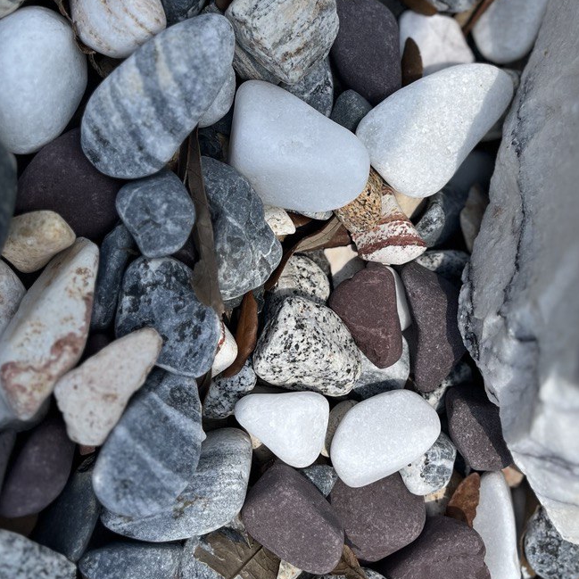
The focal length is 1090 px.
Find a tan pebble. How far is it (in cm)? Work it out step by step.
Location: (105, 384)
Endpoints: (68, 434), (153, 329)
Apparent size = sqrt((153 - 68)^2 + (434 - 329)^2) = 135 px
True size ≈ 3.4 cm
Distance from the camera = focal length * true size / apparent size = 1090 * 3.4 / 135 = 27.5 cm
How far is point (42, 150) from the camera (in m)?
0.289
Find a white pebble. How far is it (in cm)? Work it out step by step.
Location: (434, 126)
Endpoints: (376, 169), (506, 72)
Apparent size = sqrt((506 - 376)^2 + (169 - 72)^2) = 162 px
True size ≈ 4.8 cm
Distance from the camera = focal length * true size / apparent size = 1090 * 4.8 / 162 = 32.3 cm
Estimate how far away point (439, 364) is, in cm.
32.3
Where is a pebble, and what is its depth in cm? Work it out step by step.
Location: (156, 97)
Endpoints: (96, 166), (225, 20)
Apparent size = sqrt((225 - 96)^2 + (166 - 20)^2) = 195 px
True size ≈ 5.0 cm
Distance from the camera = focal length * true size / apparent size = 1090 * 5.0 / 195 = 27.9 cm
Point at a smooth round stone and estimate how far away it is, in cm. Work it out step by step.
Location: (29, 78)
Endpoints: (21, 154), (36, 5)
Apparent size = sqrt((36 - 21)^2 + (154 - 5)^2) = 150 px
True size ≈ 3.9 cm
Distance from the camera = focal length * true size / apparent size = 1090 * 3.9 / 150 = 28.3 cm
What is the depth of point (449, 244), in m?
0.342
